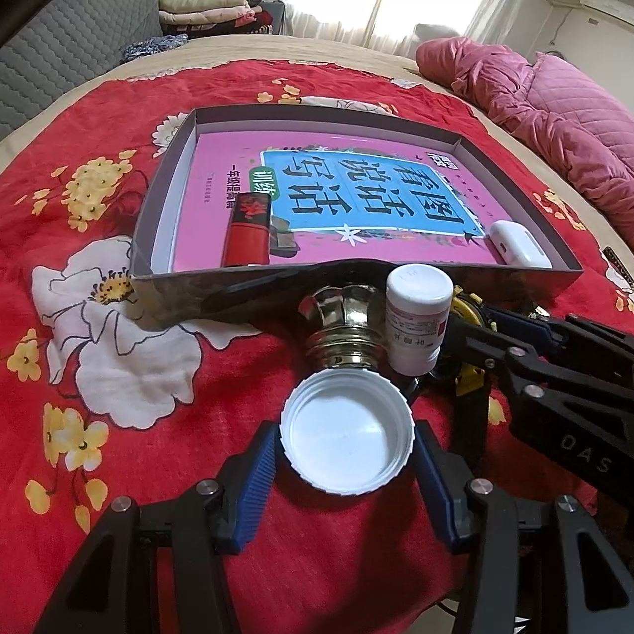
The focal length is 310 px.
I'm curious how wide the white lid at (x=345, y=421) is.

around 5 cm

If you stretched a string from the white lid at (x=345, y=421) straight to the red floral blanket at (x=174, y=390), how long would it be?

around 7 cm

